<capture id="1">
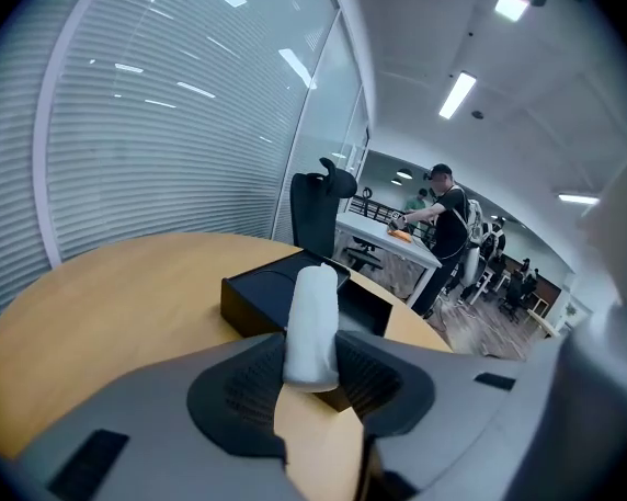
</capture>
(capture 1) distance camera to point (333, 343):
0.095 metres
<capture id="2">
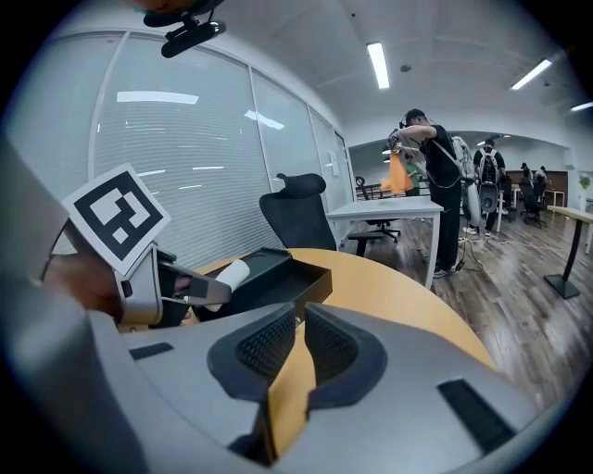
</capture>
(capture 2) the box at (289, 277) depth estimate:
0.338 metres
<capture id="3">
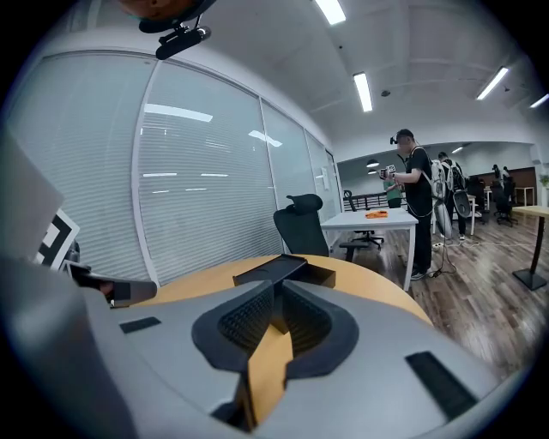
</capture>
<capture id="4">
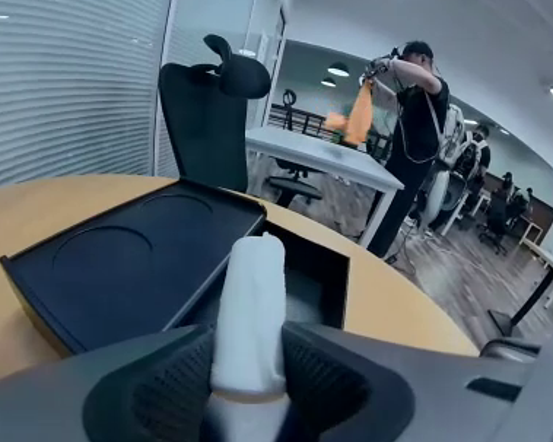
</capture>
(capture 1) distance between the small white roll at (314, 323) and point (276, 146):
0.963 metres
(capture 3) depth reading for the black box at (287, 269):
0.423 metres
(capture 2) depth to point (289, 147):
1.299 metres
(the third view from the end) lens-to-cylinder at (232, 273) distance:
0.193 metres
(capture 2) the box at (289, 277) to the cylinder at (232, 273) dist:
0.171 metres
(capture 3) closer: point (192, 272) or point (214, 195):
Point (192, 272)
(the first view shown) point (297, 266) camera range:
0.341 metres
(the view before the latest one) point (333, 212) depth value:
2.850 metres
